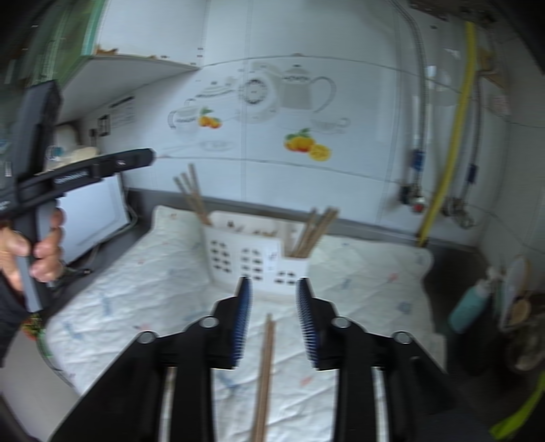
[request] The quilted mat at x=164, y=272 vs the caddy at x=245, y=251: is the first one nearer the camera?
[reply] No.
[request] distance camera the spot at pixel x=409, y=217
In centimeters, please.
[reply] 41.0 cm.
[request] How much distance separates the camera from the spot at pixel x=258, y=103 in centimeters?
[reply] 40.1 cm.
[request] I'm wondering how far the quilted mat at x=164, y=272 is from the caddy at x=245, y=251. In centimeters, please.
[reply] 23.6 cm.
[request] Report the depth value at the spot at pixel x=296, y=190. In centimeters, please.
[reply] 47.4 cm.
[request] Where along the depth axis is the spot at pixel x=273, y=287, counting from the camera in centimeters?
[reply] 37.9 cm.
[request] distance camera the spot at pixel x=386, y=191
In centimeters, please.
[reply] 40.6 cm.
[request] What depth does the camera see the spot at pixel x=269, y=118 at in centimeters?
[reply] 41.2 cm.
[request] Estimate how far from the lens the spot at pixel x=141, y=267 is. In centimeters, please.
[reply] 44.9 cm.
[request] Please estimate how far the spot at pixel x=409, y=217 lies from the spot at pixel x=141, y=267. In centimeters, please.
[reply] 65.7 cm.
